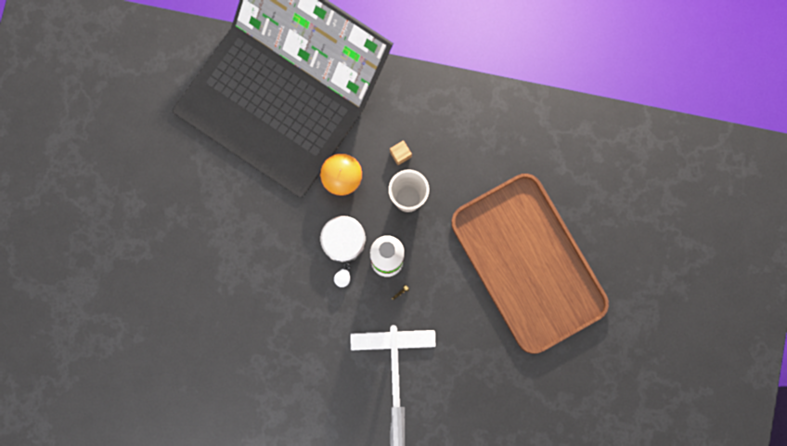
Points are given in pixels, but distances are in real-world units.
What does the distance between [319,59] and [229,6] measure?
43.24 inches

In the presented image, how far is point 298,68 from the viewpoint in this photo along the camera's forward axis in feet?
7.739

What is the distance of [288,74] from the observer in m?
2.361

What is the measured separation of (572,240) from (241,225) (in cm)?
63.9

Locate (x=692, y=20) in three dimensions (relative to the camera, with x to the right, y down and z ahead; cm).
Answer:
(83.1, -56.0, 332.9)

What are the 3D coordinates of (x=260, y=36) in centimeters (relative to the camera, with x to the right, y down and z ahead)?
(-26.1, -36.5, 235.5)

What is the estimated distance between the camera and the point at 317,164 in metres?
2.336

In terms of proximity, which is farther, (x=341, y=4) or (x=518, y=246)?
(x=341, y=4)

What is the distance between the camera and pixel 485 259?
2318 millimetres

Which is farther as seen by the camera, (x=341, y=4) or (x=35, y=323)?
(x=341, y=4)

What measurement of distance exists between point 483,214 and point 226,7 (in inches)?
51.89

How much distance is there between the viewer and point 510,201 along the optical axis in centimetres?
233.5

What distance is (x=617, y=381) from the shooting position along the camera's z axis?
7.503 ft

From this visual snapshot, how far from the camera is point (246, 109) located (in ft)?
7.712

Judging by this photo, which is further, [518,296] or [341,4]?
[341,4]

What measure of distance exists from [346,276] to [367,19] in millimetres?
1232

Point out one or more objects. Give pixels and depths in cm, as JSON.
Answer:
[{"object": "cup", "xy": [408, 190], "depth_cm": 233.7}, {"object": "laptop", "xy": [286, 86], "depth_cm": 235.8}]

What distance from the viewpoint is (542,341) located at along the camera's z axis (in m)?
2.295
